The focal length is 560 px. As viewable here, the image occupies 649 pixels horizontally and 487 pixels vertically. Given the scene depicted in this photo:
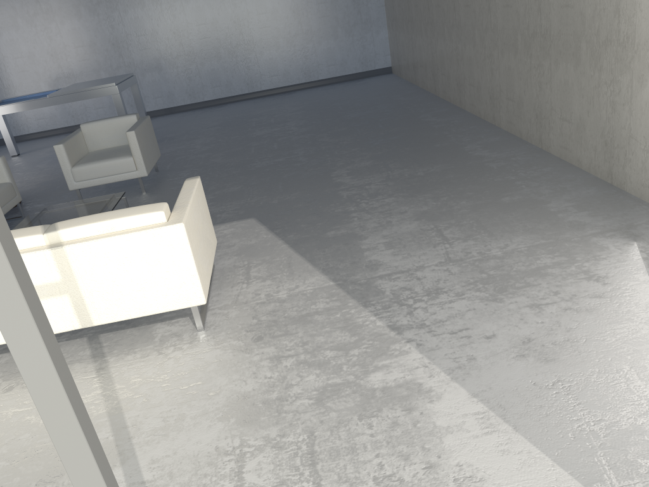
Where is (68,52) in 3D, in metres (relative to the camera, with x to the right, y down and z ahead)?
(-4.15, -3.09, 9.12)

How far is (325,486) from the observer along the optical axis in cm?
183

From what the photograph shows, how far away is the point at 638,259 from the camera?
279 cm

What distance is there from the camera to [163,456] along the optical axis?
2071mm

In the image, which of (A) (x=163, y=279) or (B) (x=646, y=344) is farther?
(A) (x=163, y=279)

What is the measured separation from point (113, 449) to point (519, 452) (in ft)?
4.87

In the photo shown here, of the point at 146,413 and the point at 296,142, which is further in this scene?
the point at 296,142

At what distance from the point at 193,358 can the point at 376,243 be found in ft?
4.49

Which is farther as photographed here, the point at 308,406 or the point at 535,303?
the point at 535,303

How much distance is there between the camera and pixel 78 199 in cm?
557

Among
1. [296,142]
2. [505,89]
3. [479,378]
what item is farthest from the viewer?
[296,142]

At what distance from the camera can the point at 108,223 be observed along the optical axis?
2631 mm

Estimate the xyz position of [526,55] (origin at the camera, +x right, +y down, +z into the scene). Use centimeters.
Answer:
(164, -153, 456)

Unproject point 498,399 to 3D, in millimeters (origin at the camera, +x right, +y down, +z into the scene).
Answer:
(637, 570, 2059)

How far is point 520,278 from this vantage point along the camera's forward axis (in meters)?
2.81

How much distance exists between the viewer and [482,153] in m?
4.78

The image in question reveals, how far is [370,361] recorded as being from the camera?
2389 mm

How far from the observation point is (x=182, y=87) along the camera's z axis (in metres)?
9.52

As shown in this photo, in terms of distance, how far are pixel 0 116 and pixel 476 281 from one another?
25.8ft

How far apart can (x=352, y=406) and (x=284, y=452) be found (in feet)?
1.05

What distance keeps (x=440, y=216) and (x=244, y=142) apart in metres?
3.60

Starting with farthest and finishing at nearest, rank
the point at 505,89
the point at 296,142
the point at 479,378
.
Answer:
the point at 296,142
the point at 505,89
the point at 479,378

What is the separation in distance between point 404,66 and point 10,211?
235 inches
